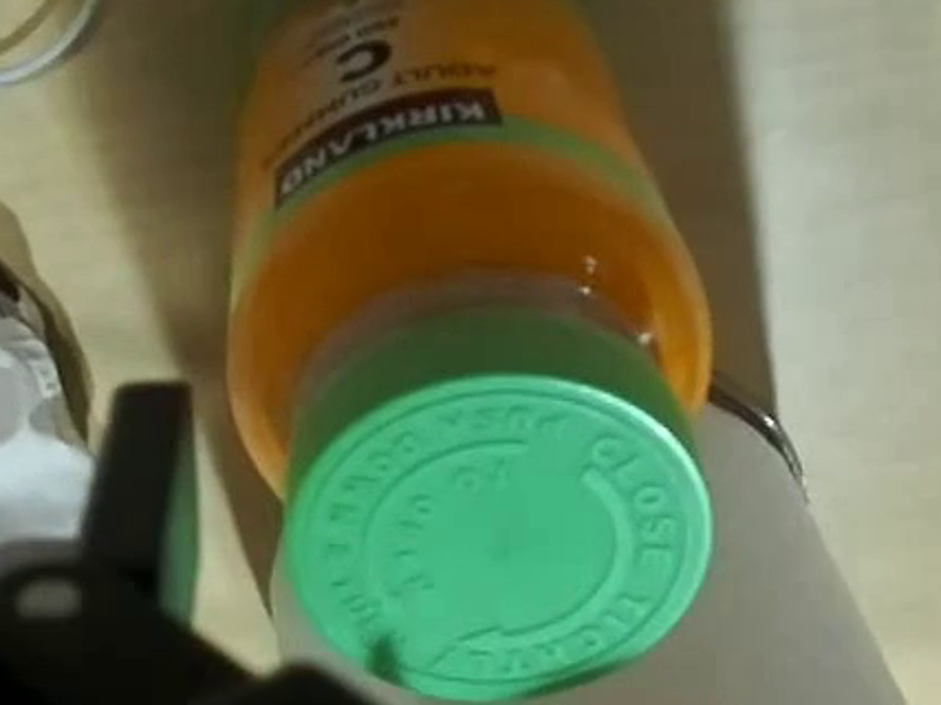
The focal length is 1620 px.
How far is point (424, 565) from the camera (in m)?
0.26
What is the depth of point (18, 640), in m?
0.11
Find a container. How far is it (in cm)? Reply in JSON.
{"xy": [470, 311], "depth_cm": 26.1}
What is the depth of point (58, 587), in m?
0.12
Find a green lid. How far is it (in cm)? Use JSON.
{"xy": [499, 499], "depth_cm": 25.6}
